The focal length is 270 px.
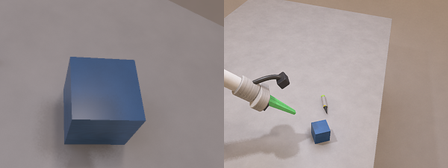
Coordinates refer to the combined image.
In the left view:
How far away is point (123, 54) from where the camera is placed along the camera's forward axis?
287 mm

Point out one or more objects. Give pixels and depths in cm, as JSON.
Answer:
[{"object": "cube", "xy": [102, 101], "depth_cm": 19.3}]

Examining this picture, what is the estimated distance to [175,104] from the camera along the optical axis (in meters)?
0.271

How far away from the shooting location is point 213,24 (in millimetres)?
345

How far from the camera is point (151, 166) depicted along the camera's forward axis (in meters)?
0.233
